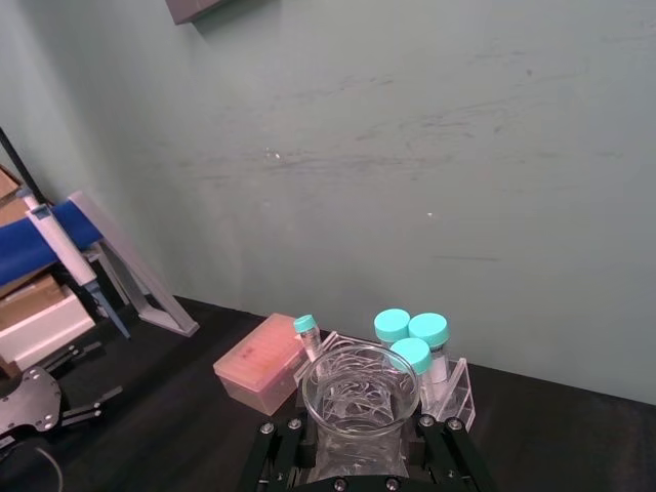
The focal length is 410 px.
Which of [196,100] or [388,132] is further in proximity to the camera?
[196,100]

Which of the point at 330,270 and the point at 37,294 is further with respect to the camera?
the point at 37,294

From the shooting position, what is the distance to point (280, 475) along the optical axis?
0.373 ft

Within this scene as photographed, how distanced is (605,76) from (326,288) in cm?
69.1

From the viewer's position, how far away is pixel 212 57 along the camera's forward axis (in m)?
0.83

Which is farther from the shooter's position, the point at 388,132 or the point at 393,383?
the point at 388,132

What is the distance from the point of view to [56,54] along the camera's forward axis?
115.4 centimetres

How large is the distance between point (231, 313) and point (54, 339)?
1302 millimetres

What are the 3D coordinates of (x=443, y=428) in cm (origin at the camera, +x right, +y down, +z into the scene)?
(3.8, 6.0, 13.3)

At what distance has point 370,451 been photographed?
0.13 meters

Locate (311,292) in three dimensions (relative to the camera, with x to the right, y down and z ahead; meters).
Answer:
(-0.042, 0.119, 1.047)

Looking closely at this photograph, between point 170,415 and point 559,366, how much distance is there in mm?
662

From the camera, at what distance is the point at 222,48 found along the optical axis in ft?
2.64

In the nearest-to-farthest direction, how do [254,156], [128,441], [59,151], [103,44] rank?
[128,441], [254,156], [103,44], [59,151]

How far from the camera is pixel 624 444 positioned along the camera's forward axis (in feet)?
1.13

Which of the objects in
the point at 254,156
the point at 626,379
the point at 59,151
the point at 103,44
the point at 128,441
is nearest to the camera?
the point at 128,441

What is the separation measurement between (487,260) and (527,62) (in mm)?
323

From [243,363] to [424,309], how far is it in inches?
18.43

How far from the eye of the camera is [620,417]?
0.36 meters

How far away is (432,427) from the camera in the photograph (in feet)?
0.43

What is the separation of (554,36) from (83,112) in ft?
4.20

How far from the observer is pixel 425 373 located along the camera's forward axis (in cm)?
33.6

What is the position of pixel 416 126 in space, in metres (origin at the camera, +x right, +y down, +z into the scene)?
(0.146, -0.196, 0.658)
